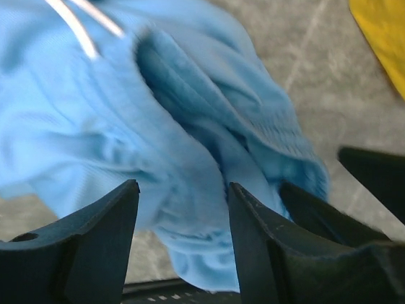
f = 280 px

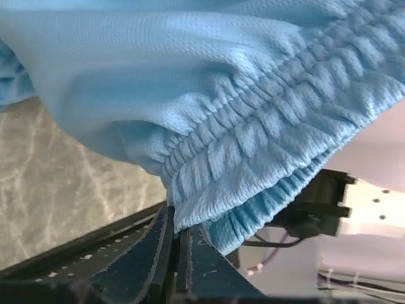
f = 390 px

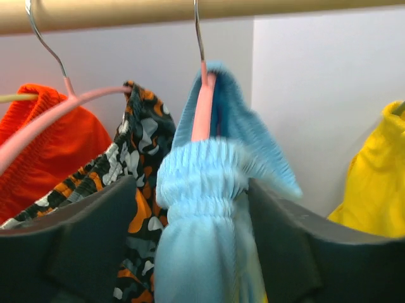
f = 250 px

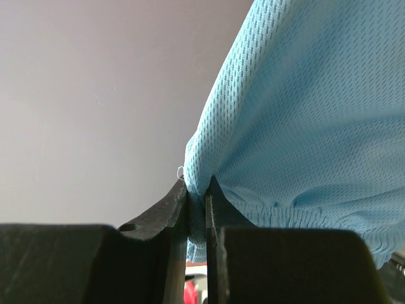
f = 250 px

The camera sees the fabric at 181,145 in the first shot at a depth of 18 cm.
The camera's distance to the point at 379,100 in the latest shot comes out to 14 cm.
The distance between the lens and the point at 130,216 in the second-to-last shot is 14 cm.
